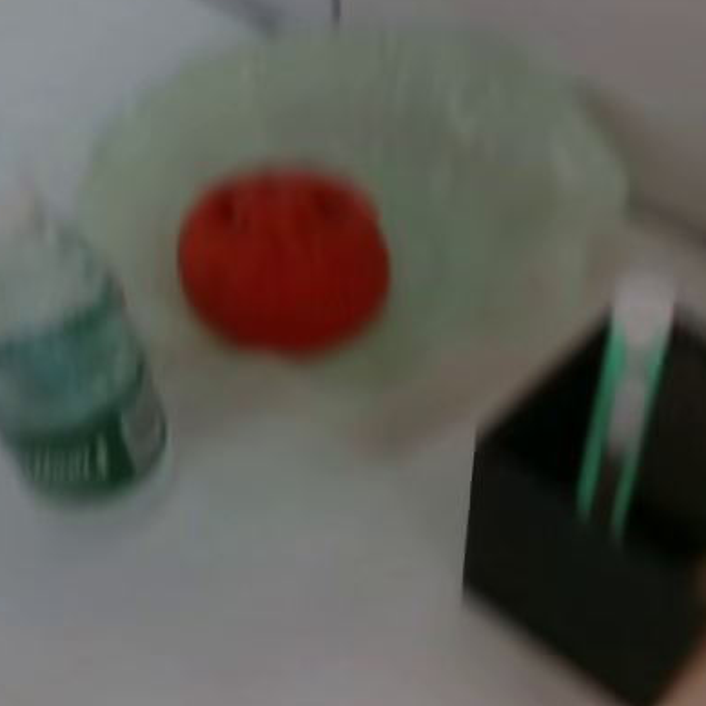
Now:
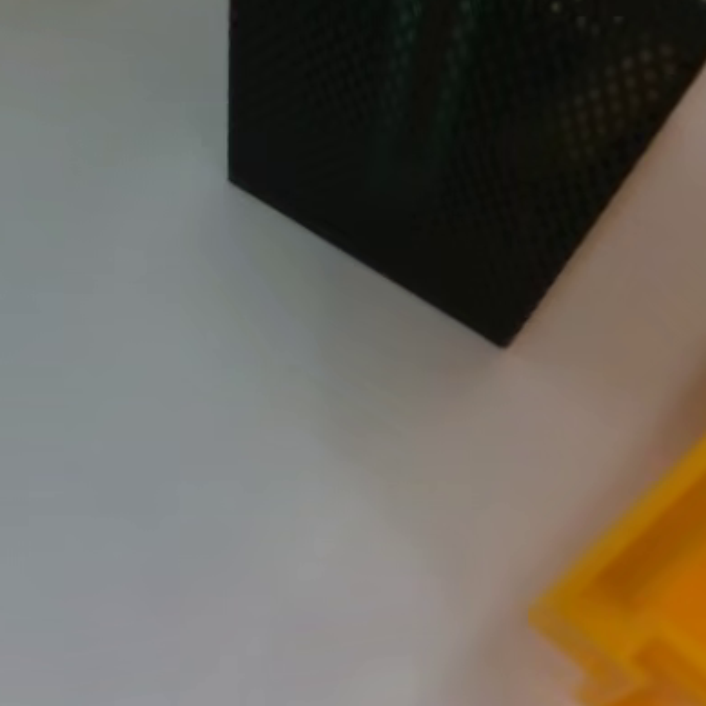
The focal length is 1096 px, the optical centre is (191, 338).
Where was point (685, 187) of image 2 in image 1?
out of view
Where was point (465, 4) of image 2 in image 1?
[589, 586]
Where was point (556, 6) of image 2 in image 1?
[633, 602]
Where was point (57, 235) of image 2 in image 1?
[339, 644]
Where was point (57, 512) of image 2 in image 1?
out of view
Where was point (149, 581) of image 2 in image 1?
out of view
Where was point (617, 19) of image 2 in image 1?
[663, 617]
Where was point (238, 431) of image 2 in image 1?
out of view
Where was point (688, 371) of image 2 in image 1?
out of view
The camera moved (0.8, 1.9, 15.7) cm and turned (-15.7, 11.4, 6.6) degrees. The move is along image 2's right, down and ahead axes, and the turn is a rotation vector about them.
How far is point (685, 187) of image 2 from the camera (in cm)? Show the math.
Match in image 1: out of view, so can't triangulate
Depth by eye ~ 23.9 cm
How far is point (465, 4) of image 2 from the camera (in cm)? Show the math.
Match in image 1: (589, 586)
Lens distortion: small
With the camera's turn undone = (589, 586) rotated by (15.7, -11.4, -6.6) degrees = (357, 245)
Disparity in y = 245 - 4 = 241 px
Pixels from centre = 245 - 338 = -93 px
Depth = (focal length * move down - pixels from centre * move ahead) / disparity = (1096 * 1.9 - (-93) * 15.7) / 241 = (2082.4 - (-1460.1)) / 241 = 3542.5 / 241 = 14.7 cm
